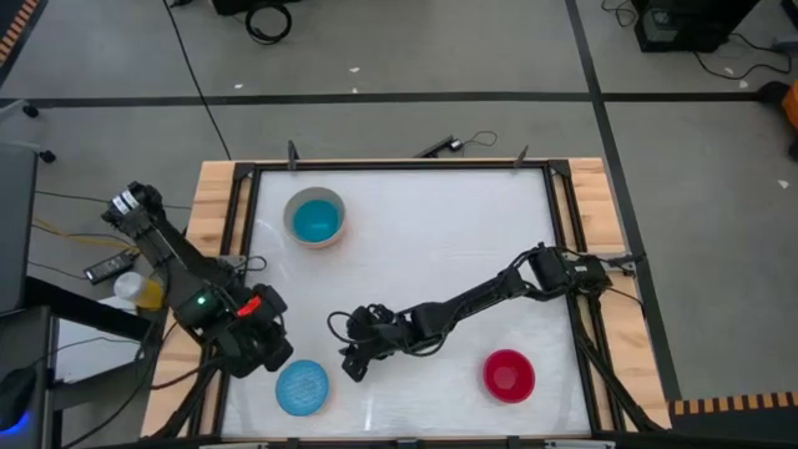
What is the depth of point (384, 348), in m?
0.737
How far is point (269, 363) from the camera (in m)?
0.735
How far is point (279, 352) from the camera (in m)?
0.735
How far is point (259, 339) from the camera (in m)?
0.771
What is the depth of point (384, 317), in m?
0.912
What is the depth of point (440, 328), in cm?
74.4
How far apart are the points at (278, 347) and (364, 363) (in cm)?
18.8
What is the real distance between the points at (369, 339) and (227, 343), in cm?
24.6
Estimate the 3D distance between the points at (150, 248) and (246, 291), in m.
0.219
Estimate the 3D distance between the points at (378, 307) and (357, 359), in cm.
13.7
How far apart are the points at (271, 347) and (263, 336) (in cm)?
3.4
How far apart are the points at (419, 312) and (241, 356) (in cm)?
32.4
